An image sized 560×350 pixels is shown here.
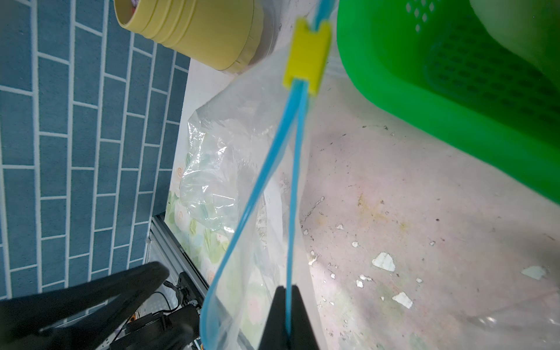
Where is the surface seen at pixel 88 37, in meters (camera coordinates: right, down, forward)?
(-0.348, -0.240, 0.353)

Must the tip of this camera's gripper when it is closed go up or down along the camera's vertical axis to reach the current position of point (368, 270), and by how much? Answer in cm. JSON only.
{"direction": "down", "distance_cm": 3.8}

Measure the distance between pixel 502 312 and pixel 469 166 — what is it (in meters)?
0.108

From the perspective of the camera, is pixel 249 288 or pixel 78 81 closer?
pixel 249 288

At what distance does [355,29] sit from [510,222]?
174mm

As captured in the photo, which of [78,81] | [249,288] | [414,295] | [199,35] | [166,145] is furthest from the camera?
[166,145]

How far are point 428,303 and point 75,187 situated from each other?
0.628 metres

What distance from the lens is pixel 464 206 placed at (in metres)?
0.163

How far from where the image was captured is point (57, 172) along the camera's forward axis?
0.390 meters

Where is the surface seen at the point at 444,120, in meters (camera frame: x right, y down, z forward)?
(0.076, -0.027, 0.093)

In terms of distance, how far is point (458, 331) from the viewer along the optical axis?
16.7cm

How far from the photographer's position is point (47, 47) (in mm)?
326

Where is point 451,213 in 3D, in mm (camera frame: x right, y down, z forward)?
(144, 26, 168)

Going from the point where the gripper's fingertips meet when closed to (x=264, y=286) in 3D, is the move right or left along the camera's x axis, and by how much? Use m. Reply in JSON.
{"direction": "left", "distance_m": 0.028}

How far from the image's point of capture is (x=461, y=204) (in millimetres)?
164

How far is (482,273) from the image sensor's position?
0.157 m

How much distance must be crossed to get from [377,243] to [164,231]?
20.55 inches

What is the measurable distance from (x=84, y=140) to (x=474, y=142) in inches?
22.94

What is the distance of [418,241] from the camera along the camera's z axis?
0.182 m

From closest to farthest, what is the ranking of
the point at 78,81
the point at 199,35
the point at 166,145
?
the point at 199,35 → the point at 78,81 → the point at 166,145

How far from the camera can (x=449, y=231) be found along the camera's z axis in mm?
169

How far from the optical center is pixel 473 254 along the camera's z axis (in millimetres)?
160

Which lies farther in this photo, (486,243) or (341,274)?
(341,274)

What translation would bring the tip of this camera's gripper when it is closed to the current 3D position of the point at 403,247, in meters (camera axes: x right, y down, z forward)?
(0.116, 0.009, 0.095)

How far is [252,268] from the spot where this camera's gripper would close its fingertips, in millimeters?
238

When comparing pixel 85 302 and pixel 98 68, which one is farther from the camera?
pixel 98 68

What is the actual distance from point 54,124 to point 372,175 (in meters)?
0.545
